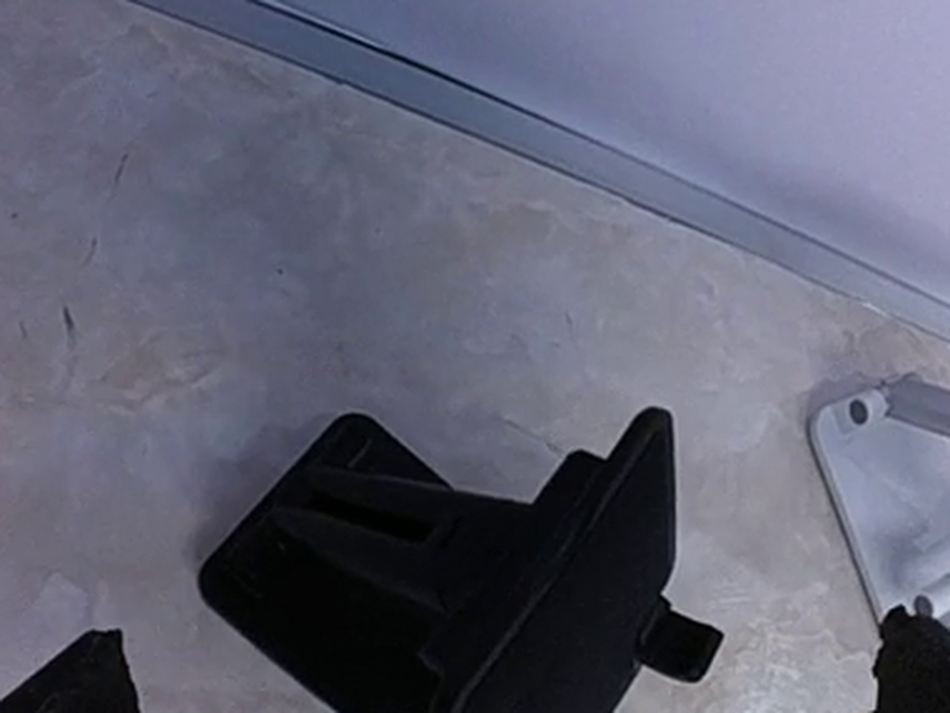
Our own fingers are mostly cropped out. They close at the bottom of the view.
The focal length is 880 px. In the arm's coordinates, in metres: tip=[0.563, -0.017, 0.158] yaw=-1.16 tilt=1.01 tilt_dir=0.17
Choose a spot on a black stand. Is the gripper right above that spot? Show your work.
Black stand: pixel (475, 631)
Where the gripper would land: (429, 688)
Gap right in the picture ~ 0.008 m
Gap up in the picture ~ 0.010 m
Picture right, in the arm's axes = (cos(yaw), sin(yaw)) = (cos(-1.16), sin(-1.16)) = (0.399, -0.917)
Picture up, in the arm's axes = (-sin(yaw), cos(yaw)) = (0.917, 0.399)
Move = gap right * picture right + gap up * picture up = 0.008 * (0.399, -0.917) + 0.010 * (0.917, 0.399) = (0.012, -0.003) m
Target = tip + move = (0.563, -0.017) + (0.012, -0.003) = (0.575, -0.020) m
Distance to move = sqrt(0.012**2 + (-0.003)**2) = 0.012 m
Lined up (within 0.02 m)? 0.012 < 0.02, so yes
